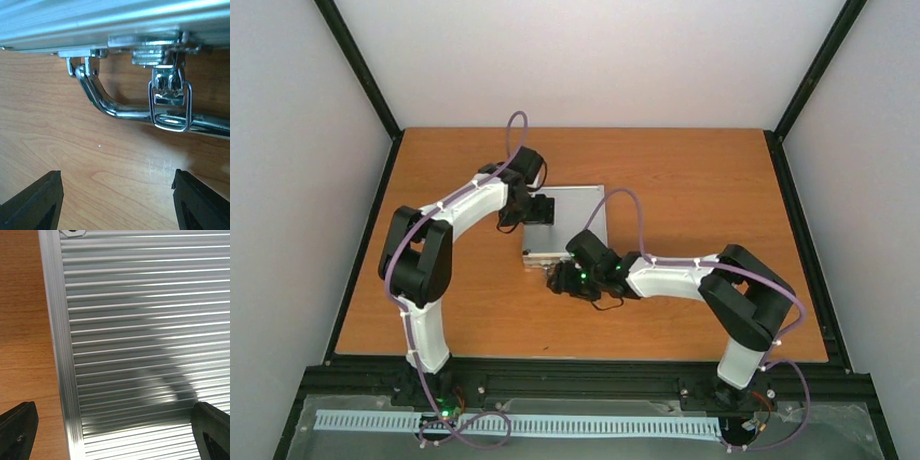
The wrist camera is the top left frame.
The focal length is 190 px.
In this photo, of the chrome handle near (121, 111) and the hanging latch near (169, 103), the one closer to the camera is the hanging latch.
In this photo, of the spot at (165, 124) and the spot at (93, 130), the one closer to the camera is the spot at (165, 124).
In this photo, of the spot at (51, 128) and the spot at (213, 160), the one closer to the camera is the spot at (213, 160).
